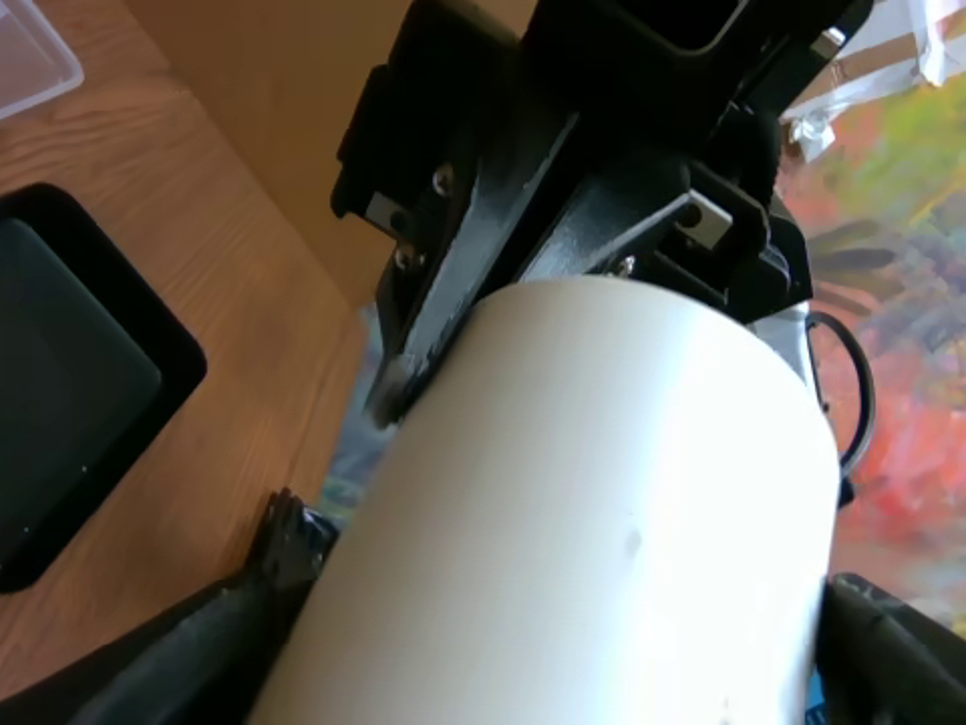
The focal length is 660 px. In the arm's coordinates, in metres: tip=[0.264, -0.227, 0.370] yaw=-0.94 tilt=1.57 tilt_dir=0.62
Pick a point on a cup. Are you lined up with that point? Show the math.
Cup: pixel (588, 526)
Where the gripper would land if it went straight down: (543, 595)
Error right in the image ≈ -0.022 m (measured in the arm's xy plane; from this camera angle, the point appears right of the landing spot)
Error up in the image ≈ -0.016 m (measured in the arm's xy plane; from this camera angle, the point appears above the landing spot)
Image right, in the arm's axes = (cos(yaw), sin(yaw)) = (cos(-0.94), sin(-0.94)) = (0.590, -0.808)
Image up, in the arm's axes = (-sin(yaw), cos(yaw)) = (0.808, 0.590)
Move = error right × image right + error up × image up = -0.022 × (0.590, -0.808) + (-0.016) × (0.808, 0.590) = (-0.026, 0.008) m
Goal = tip + move = (0.264, -0.227) + (-0.026, 0.008) = (0.238, -0.219) m
Length of the move = √((-0.026)² + 0.008²) = 0.027 m
Lined up (within 0.02 m)? 0.027 ≥ 0.02, so no
